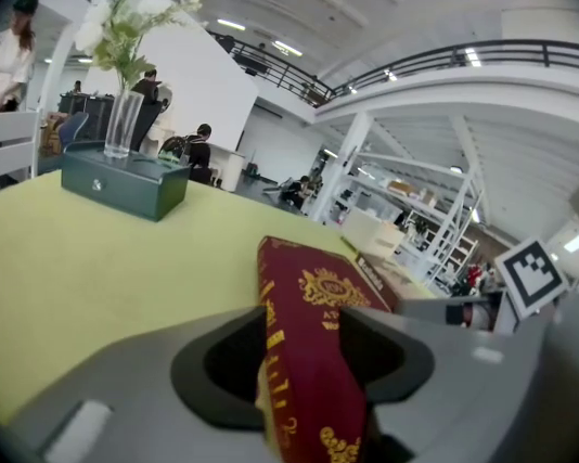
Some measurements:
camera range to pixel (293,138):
209.7in
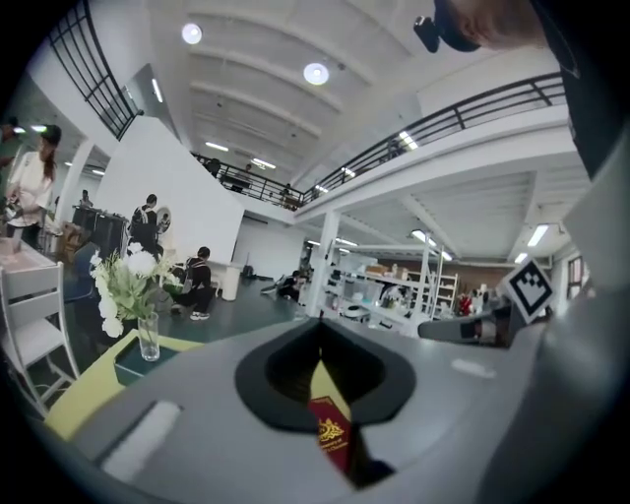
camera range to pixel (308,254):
285.0in
